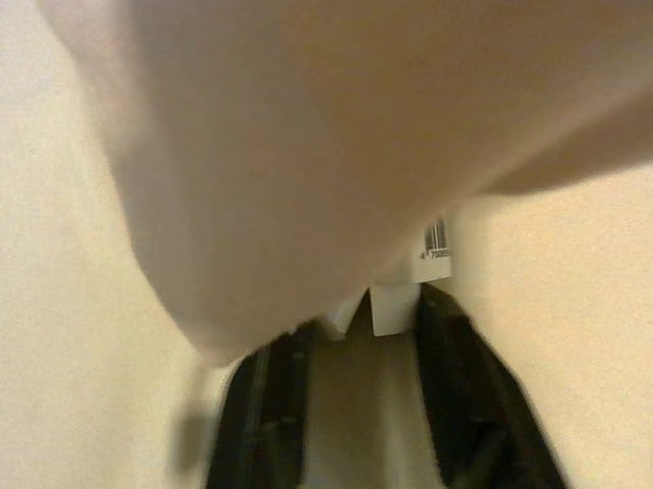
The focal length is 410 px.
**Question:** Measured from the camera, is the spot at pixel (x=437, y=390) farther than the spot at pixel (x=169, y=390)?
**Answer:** no

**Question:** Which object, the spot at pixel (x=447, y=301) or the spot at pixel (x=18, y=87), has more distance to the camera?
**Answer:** spot at pixel (x=18, y=87)

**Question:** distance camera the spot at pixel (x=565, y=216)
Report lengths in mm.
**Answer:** 113

